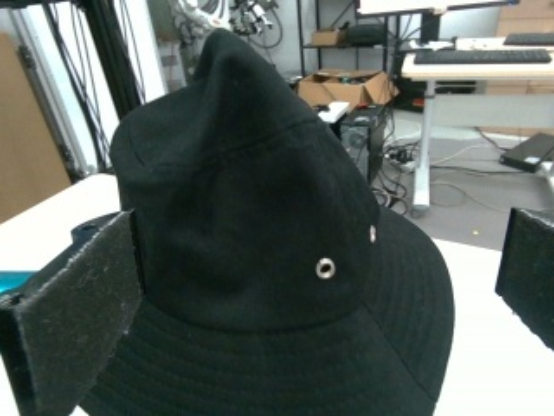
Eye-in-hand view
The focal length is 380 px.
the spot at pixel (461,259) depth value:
479 millimetres
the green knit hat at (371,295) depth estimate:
not in frame
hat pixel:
(258,234)
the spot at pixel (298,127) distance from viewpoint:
153 millimetres
